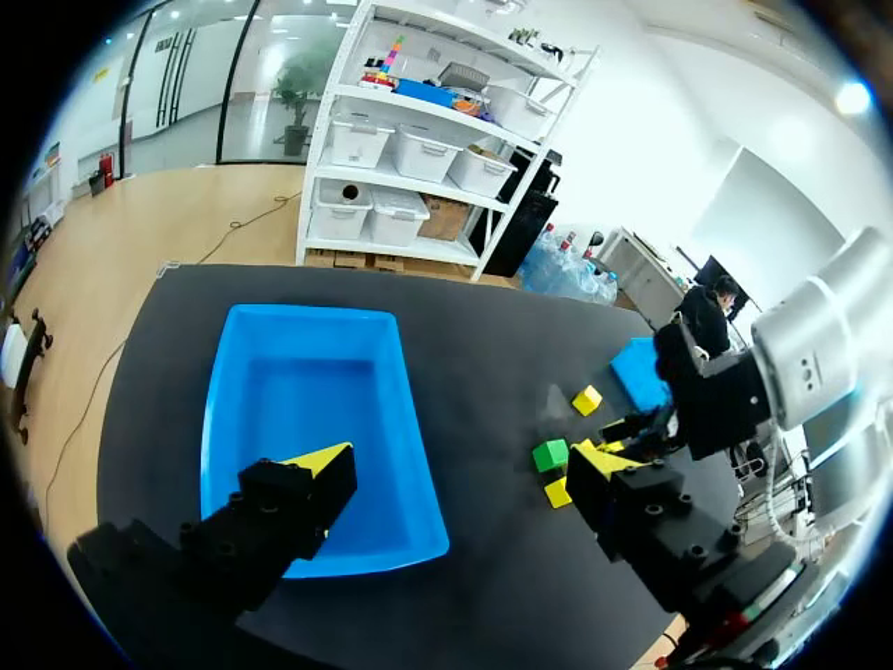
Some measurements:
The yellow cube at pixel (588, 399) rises 3.3 cm from the tabletop.
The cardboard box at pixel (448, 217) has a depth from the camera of 164.7 cm.
